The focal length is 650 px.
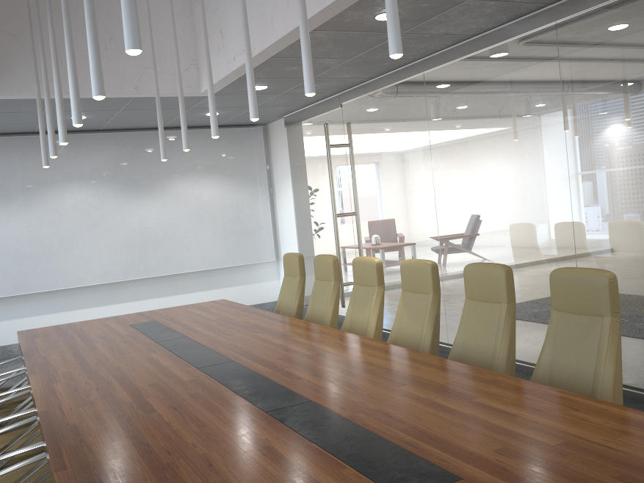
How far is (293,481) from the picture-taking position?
2444mm

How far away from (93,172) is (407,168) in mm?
5366

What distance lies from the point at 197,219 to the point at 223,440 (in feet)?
28.4

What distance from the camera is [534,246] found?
6443mm

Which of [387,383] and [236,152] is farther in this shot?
[236,152]

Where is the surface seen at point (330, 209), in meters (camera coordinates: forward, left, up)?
(10.13, -0.12, 0.50)

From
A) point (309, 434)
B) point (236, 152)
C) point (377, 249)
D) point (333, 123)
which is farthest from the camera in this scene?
point (236, 152)

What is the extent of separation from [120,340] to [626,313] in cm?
435

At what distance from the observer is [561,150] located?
6004mm

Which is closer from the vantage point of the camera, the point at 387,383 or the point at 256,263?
the point at 387,383

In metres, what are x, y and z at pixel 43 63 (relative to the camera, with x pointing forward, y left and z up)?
(6.21, 2.70, 1.73)

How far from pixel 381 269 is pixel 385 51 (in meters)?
2.65

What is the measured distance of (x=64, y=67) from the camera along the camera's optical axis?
7526 mm

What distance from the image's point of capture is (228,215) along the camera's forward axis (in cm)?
1159

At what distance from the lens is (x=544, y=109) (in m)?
6.12

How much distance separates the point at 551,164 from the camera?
6132mm

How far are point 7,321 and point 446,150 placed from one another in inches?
287

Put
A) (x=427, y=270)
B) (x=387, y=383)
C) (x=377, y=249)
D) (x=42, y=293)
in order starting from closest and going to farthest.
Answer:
(x=387, y=383)
(x=427, y=270)
(x=377, y=249)
(x=42, y=293)

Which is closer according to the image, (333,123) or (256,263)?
(333,123)

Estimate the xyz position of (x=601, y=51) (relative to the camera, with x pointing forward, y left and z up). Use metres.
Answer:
(5.51, -2.35, 1.61)

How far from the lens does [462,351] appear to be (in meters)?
4.61

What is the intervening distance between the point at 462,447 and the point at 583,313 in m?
1.52

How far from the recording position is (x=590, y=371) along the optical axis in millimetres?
3659
